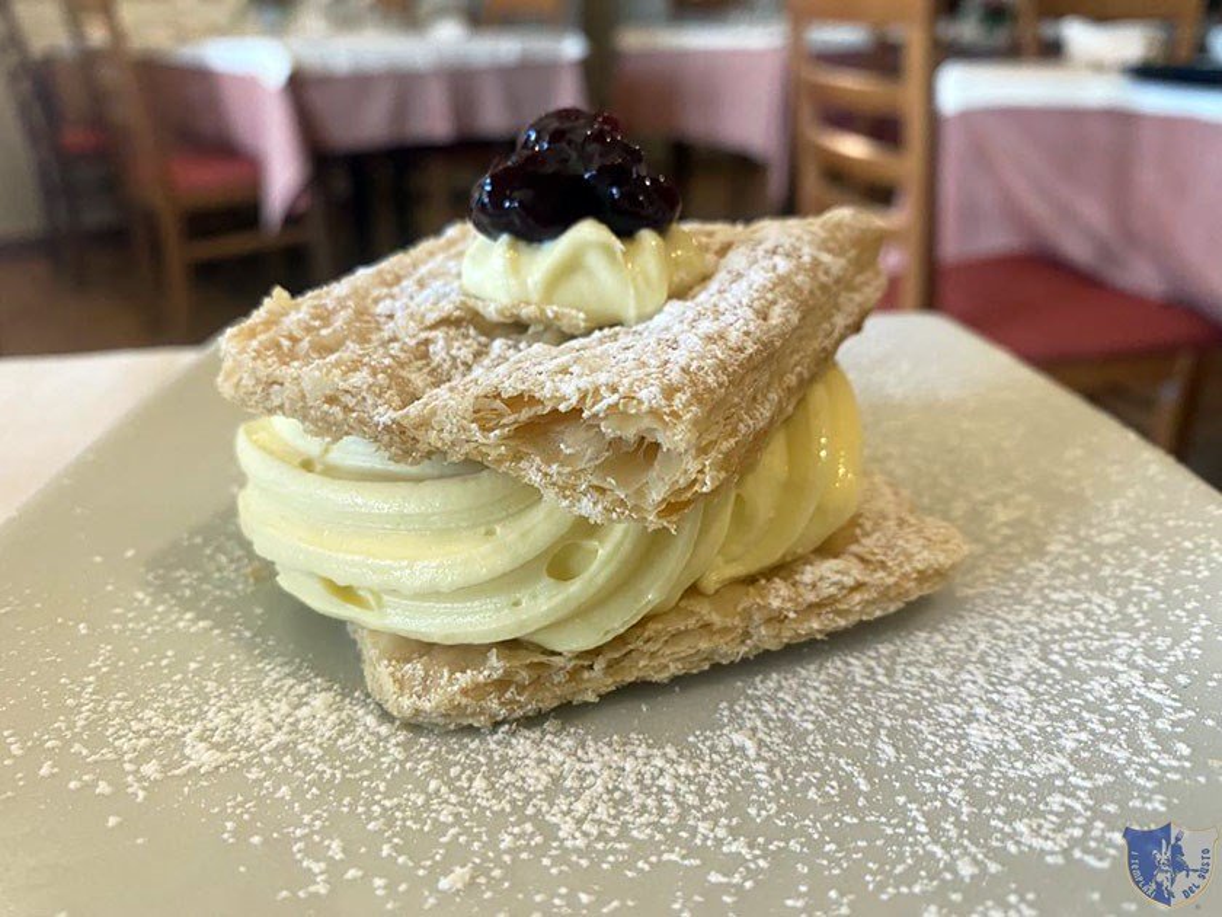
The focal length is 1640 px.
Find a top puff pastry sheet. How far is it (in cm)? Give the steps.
Position in the image: (568, 384)
Edge pixels: (224, 390), (859, 326)
Span in pixels = √((859 - 224)² + (390 - 326)²) = 638 px
Physical span ≈ 8.3 cm
Distance from the camera = focal length × physical span / span in pixels = 1640 × 8.3 / 638 = 21.3 cm
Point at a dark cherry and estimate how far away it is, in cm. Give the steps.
Position in the image: (572, 181)
Edge pixels: (474, 187), (664, 176)
Span in pixels = √((664 - 474)² + (187 - 176)²) = 190 px
Physical span ≈ 2.7 cm
Distance from the camera = focal length × physical span / span in pixels = 1640 × 2.7 / 190 = 23.3 cm
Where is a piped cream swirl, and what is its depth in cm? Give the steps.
Position in the image: (525, 537)
Edge pixels: (255, 546), (853, 511)
Span in pixels = √((853 - 255)² + (546 - 511)²) = 599 px
Physical span ≈ 8.2 cm
Distance from the camera = focal length × physical span / span in pixels = 1640 × 8.2 / 599 = 22.5 cm
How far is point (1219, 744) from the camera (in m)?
0.198
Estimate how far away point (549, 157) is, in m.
0.235
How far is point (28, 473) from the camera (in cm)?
27.6
